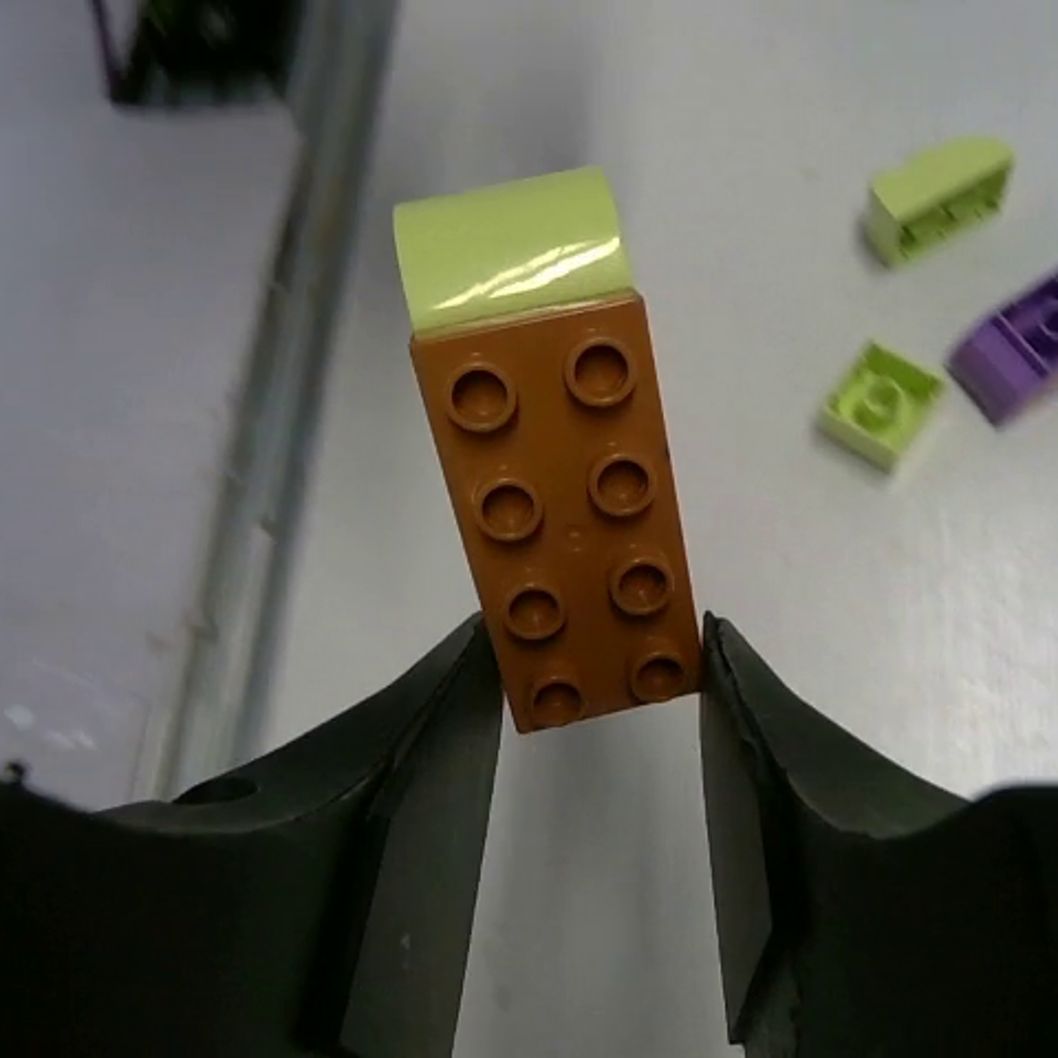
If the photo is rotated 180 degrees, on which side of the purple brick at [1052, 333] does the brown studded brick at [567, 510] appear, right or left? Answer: right
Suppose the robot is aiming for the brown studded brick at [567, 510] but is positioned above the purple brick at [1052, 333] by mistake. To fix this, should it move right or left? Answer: left
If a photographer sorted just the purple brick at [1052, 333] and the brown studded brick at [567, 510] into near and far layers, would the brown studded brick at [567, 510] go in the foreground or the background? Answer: the foreground
